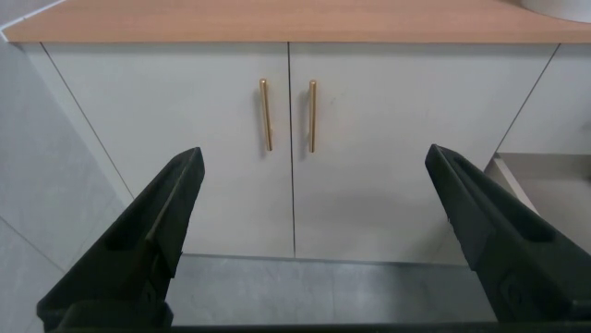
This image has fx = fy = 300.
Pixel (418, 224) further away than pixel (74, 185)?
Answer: Yes.
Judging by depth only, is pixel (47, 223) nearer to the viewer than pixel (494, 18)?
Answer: No.
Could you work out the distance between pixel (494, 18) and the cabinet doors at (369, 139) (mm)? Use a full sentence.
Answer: A string stretched from pixel (494, 18) to the cabinet doors at (369, 139) would measure 292 millimeters.
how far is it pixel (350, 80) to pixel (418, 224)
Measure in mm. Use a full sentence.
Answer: The estimated distance from pixel (418, 224) to pixel (350, 80) is 486 millimeters.
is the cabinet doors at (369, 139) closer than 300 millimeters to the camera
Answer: No.
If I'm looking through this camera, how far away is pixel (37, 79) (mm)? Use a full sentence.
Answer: The distance between the lens and pixel (37, 79) is 543 millimeters.
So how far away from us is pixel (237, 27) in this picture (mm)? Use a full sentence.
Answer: In this image, the depth of pixel (237, 27) is roughly 473 millimeters.
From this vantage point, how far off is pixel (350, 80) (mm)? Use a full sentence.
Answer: Pixel (350, 80) is at a depth of 525 millimeters.
